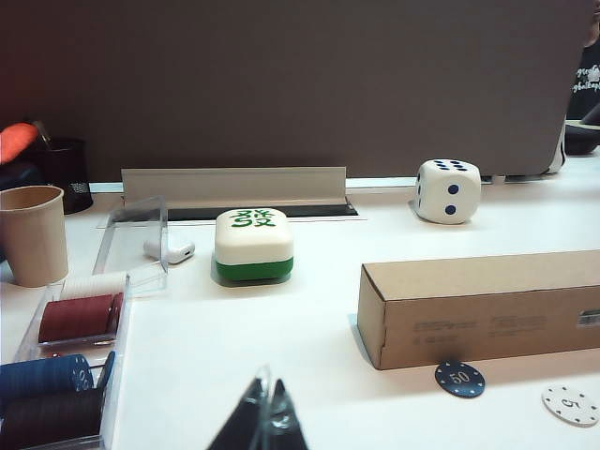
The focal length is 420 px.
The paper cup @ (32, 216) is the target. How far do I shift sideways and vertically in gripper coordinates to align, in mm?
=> 270 mm left; 119 mm down.
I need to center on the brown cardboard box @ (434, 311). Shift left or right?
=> Right.
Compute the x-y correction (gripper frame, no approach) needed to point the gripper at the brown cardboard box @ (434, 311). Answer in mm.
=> 108 mm right; 145 mm down.
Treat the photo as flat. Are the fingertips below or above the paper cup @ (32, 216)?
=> Below.
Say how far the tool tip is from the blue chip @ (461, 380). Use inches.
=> About 12 in.
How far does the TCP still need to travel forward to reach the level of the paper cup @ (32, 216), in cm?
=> About 31 cm.
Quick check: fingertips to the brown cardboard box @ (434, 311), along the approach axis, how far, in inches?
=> About 8 in.
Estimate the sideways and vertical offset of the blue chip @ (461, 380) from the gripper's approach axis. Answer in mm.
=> 131 mm right; 195 mm down.
